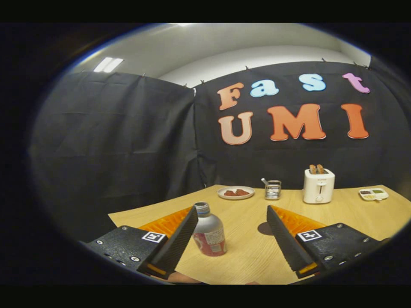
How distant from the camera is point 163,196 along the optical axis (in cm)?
120.4

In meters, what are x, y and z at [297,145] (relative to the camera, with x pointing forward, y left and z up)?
(0.799, -0.617, 0.076)

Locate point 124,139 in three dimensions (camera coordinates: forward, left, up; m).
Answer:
(1.001, 0.665, 0.137)

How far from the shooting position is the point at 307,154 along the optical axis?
750 millimetres

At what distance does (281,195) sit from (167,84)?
1511mm

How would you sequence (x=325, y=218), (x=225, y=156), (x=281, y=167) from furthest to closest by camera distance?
(x=225, y=156) → (x=281, y=167) → (x=325, y=218)

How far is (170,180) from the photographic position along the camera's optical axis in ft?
4.14

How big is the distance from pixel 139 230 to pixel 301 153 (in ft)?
3.24

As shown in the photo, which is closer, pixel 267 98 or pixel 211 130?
pixel 267 98

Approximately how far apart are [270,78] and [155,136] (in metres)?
1.12

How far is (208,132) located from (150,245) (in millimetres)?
1394

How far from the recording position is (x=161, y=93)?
123.3 centimetres

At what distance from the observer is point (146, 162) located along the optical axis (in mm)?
1124

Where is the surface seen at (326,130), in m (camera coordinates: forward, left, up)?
(0.638, -0.759, 0.191)

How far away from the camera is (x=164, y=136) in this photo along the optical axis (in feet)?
4.10

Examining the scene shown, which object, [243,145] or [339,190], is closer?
[339,190]

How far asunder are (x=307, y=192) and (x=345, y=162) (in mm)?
456

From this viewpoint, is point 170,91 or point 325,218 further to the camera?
point 170,91

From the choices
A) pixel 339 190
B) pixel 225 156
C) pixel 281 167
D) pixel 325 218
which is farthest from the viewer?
pixel 225 156

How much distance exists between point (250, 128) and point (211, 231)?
39.12 inches

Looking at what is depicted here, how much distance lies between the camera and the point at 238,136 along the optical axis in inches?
45.60

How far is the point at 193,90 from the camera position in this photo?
1.52 m

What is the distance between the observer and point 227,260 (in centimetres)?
23.5
